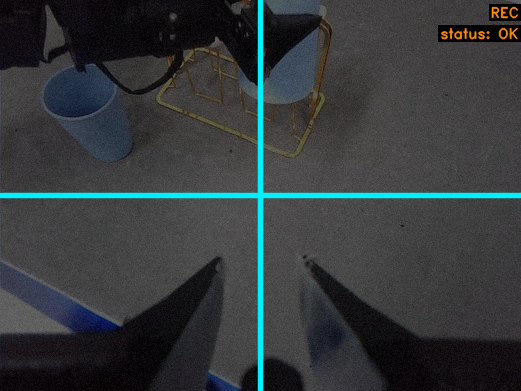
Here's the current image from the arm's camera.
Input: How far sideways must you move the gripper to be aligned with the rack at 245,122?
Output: Left by 0.030 m.
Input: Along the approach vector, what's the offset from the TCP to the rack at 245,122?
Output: 0.419 m.
